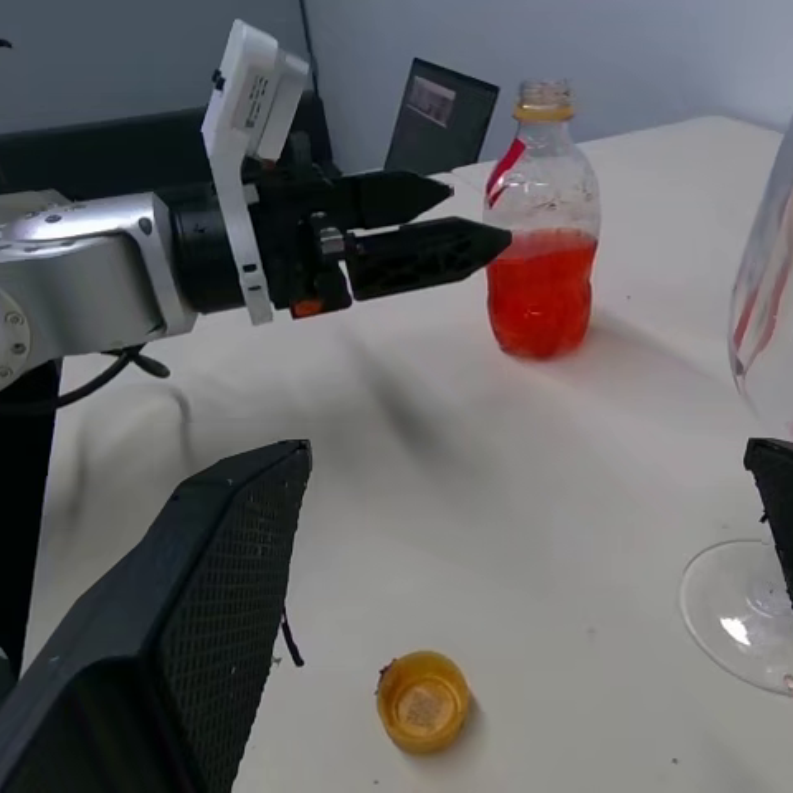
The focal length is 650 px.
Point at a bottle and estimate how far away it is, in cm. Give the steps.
Pixel: (542, 189)
Endpoints: (541, 81), (541, 357)
Size in pixels = 357 - 81 = 276 px
True size ≈ 15.1 cm
Depth = focal length × true size / size in pixels = 650 × 15.1 / 276 = 35.6 cm
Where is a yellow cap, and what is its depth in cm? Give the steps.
Pixel: (422, 694)
Endpoints: (406, 657), (443, 749)
Size in pixels = √((443 - 406)² + (749 - 657)²) = 99 px
True size ≈ 3.1 cm
Depth = focal length × true size / size in pixels = 650 × 3.1 / 99 = 20.4 cm
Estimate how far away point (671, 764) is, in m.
0.20
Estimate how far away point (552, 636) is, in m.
0.24
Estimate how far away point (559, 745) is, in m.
0.21
